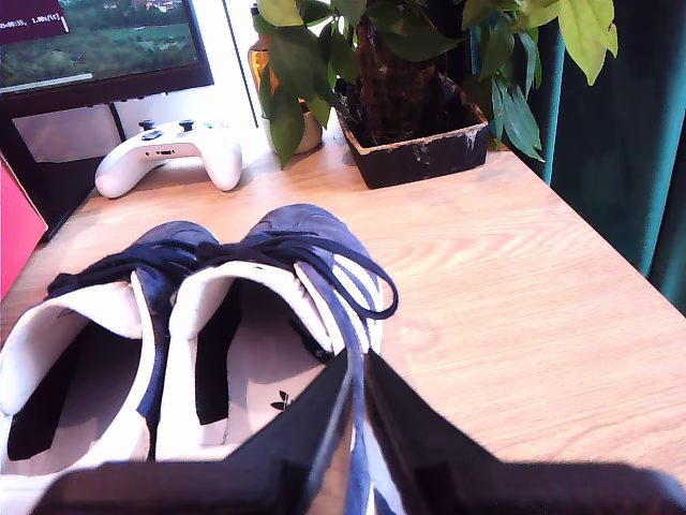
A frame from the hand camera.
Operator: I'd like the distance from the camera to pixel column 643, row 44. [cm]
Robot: It's 50.7 centimeters away.
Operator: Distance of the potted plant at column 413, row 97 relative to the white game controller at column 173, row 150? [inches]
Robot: 9.8 inches
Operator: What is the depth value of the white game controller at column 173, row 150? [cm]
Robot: Roughly 50.3 centimeters from the viewpoint.
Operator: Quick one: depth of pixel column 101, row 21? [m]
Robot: Somewhere near 0.387 meters.
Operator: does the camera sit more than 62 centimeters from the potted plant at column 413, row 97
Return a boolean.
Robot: false
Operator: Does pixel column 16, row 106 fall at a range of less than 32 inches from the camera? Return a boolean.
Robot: true
